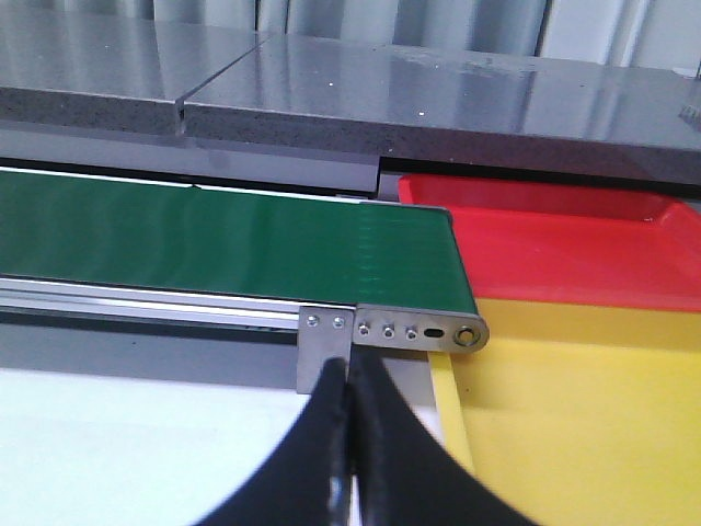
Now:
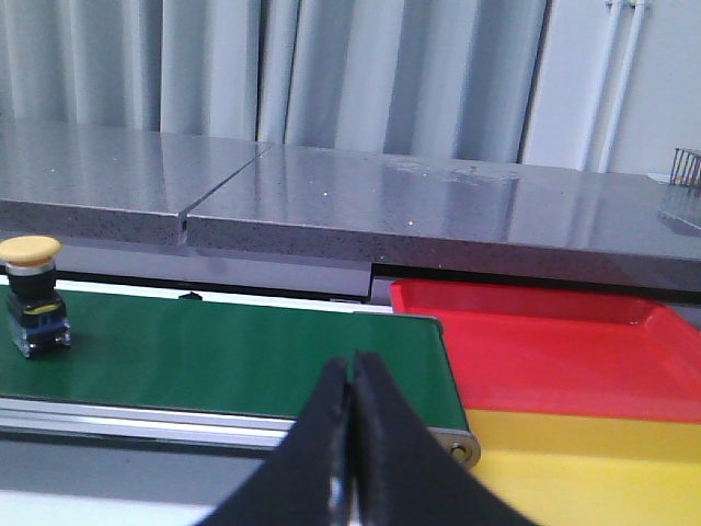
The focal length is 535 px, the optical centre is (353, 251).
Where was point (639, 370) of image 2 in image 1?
[650, 265]
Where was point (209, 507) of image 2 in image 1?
[219, 386]
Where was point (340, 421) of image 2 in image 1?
on the gripper
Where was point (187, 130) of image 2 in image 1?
[183, 19]
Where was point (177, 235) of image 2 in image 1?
[175, 124]
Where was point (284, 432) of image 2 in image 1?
[291, 314]
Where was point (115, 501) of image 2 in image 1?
[126, 379]
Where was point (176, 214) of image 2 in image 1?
[173, 101]
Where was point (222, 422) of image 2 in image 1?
[229, 304]
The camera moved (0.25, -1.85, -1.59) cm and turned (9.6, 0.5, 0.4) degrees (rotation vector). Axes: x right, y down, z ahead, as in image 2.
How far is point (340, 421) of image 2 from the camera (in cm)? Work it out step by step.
Same point in image 1: it moves with the camera, so can't triangulate
Estimated depth ≈ 8.6 cm
